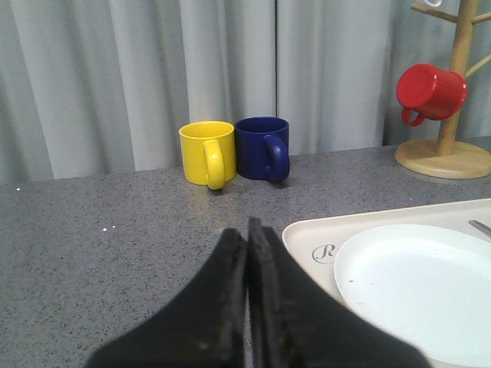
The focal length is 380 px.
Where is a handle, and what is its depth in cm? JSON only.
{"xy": [215, 176], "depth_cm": 54.6}
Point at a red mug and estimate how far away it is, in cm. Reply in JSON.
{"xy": [430, 91], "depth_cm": 51.9}
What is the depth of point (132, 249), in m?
0.450
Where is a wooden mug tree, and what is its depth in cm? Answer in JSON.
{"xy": [442, 157], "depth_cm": 62.1}
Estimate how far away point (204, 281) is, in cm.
8.4
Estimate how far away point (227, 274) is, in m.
0.088
